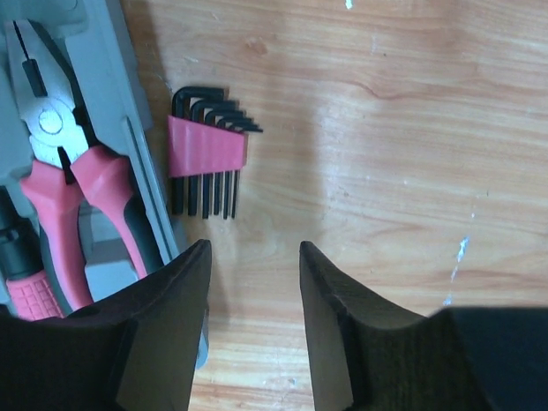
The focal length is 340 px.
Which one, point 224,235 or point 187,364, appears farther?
point 224,235

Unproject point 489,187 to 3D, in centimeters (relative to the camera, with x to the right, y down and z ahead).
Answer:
(10.7, -0.9, 17.0)

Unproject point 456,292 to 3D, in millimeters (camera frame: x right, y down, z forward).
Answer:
(101, 48, 190)

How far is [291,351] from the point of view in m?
0.20

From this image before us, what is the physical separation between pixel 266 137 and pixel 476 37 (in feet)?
0.33

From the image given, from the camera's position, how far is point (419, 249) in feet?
0.59

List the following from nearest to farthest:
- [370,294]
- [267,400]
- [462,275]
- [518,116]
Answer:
[370,294] → [518,116] → [462,275] → [267,400]

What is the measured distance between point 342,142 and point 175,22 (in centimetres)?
9.1

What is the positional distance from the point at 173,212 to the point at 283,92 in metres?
0.08

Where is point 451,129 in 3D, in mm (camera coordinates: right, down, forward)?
(83, -36, 161)

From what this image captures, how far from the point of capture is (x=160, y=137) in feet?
0.53

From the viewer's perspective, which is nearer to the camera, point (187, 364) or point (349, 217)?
point (187, 364)

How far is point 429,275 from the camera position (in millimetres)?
186

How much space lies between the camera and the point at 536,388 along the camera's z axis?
0.03 m

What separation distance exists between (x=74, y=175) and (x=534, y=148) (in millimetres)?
211

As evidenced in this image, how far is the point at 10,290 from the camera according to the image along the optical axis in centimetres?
16.2

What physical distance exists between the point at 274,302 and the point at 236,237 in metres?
0.04

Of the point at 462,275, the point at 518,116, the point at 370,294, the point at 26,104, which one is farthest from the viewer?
the point at 462,275

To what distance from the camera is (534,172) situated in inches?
6.61

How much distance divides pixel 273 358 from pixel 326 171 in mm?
117

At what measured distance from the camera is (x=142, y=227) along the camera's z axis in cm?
15.3

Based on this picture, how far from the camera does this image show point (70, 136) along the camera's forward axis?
0.14 meters
